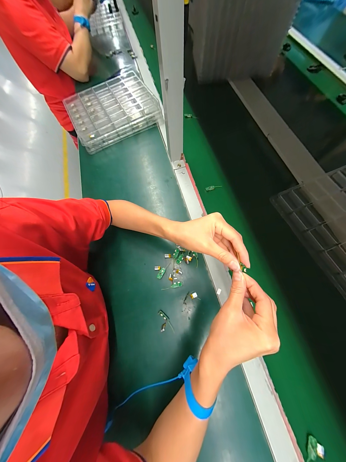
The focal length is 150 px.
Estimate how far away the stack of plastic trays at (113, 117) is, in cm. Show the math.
Edges: (74, 129), (151, 92)
Real span ≈ 31.6 cm
Span in pixels = sqrt((151 - 74)^2 + (129 - 92)^2) = 85 px
Distance from the camera = focal length * real span / span in pixels = 150 * 31.6 / 85 = 55.8 cm
